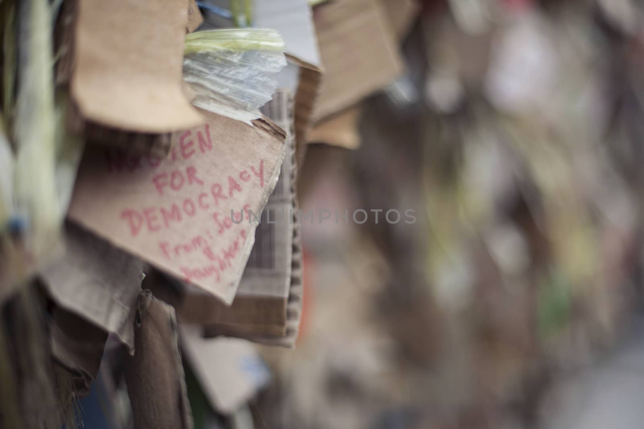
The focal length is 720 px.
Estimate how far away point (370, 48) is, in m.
0.493
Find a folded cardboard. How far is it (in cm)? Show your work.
Pixel: (263, 264)
Edges: (248, 337), (286, 91)
Apparent size = √((286 − 248)² + (337 − 91)²) = 249 px
True size ≈ 13.2 cm
Depth = focal length × true size ÷ apparent size = 720 × 13.2 ÷ 249 = 38.2 cm
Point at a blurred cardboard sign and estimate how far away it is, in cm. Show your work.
Pixel: (186, 200)
Edges: (72, 219), (277, 179)
Apparent size = √((277 − 72)² + (219 − 179)²) = 209 px
True size ≈ 9.4 cm
Depth = focal length × true size ÷ apparent size = 720 × 9.4 ÷ 209 = 32.4 cm
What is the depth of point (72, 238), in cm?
30.8
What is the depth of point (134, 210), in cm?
31.2
